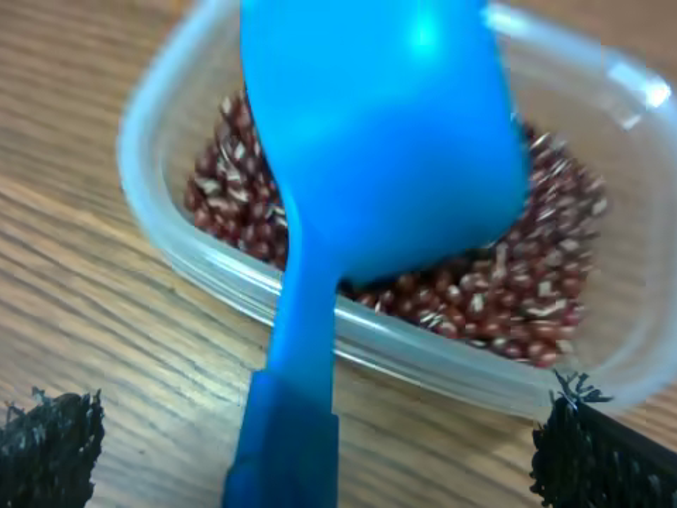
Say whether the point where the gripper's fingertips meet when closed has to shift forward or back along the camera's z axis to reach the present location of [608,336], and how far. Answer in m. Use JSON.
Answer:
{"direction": "forward", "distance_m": 0.034}

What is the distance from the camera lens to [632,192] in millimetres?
148

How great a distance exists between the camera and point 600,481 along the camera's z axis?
3.15 inches

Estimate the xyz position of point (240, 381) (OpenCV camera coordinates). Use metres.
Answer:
(-0.036, 0.047, 0.167)

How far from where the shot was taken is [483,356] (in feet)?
0.356

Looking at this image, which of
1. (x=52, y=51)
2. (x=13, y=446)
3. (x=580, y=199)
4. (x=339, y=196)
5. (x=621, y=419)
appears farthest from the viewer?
(x=52, y=51)

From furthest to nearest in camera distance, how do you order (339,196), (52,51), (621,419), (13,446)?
(52,51), (621,419), (339,196), (13,446)

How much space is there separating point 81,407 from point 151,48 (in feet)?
0.617

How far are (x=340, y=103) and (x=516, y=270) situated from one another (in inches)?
3.17

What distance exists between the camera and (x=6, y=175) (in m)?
0.186

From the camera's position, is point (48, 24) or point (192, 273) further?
point (48, 24)

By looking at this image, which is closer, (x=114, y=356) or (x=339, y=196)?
(x=339, y=196)

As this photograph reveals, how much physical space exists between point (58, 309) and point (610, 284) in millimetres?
190

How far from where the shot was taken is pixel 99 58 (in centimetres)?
21.2

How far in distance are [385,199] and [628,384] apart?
7.2 centimetres

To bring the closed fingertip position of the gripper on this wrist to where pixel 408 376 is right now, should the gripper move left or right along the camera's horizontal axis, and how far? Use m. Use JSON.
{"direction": "right", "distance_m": 0.020}

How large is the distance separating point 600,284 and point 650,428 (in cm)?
7.8

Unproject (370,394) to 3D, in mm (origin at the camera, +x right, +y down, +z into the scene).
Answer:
(12, 52, 171)

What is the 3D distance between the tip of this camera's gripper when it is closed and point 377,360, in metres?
0.022

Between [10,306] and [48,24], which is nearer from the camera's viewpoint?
[10,306]

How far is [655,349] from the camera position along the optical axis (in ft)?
0.373

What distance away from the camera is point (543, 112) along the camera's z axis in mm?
163

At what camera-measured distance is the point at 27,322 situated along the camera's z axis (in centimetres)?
16.6

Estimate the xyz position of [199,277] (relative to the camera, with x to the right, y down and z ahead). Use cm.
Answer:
(-3.4, 0.6, 11.2)

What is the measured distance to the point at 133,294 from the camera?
174 millimetres

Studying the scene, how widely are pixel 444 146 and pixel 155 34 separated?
0.187 metres

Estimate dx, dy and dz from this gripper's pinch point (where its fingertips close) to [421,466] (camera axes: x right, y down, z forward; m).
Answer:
(0.032, 0.041, 0.069)
